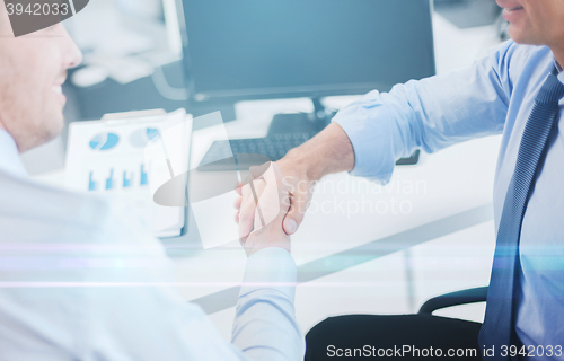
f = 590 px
Query: Find the real distance, not the image one, between the computer keyboard @ <261, 147> and the graph printout @ <125, 164>.
Result: roughly 25.5cm
Query: Find the real distance, not the image one, between the shirt sleeve @ <429, 113> and the shirt cuff @ <369, 137>.
Result: roughly 11.6cm
Query: Find the real distance, not the image one, between the monitor stand @ <301, 121> and point <35, 227>.
Result: roughly 68.4cm
Query: Find the real distance, not the image one, between point <343, 43> and point <108, 69>.
Result: roughly 55.1cm
Query: How far is the monitor stand from me, looking through this camera?
Result: roughly 123.1cm
Query: If I'm looking through this camera, how far away is the shirt sleeve @ <429, 113>?
Result: roughly 105.0cm
Query: In this picture, how far from the camera is the graph printout @ <125, 164>?
Result: roughly 109.5cm
Query: I want to know how far the computer keyboard @ <261, 147> is from the camera.
Result: roughly 114.4cm
